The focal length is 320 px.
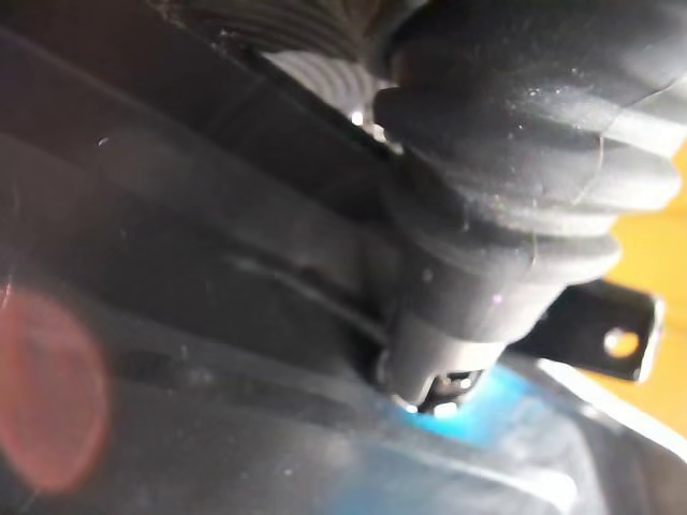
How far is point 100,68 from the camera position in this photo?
86 millimetres

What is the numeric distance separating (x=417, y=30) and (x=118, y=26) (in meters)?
0.07

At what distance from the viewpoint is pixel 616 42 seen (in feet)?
0.16

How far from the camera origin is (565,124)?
0.187 feet

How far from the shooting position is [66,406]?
83 mm

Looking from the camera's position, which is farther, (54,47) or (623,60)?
(54,47)

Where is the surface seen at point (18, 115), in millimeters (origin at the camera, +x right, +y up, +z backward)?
(-82, 37, -79)

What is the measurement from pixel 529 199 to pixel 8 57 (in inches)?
4.72

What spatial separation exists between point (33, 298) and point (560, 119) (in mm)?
125

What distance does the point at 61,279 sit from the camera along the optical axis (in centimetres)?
9.0

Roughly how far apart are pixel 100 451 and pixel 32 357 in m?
0.03

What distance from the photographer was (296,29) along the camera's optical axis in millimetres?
86

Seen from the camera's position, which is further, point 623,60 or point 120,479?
point 120,479

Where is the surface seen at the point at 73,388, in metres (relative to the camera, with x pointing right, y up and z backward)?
(-0.072, -0.032, -0.084)

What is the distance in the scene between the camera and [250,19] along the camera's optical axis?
0.08 metres

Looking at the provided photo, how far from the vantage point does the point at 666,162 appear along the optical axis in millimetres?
61

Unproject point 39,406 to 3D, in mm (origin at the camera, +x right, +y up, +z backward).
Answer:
(-77, -34, -79)

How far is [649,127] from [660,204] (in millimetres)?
14

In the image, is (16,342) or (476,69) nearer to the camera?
(476,69)

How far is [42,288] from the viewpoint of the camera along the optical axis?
0.279 ft
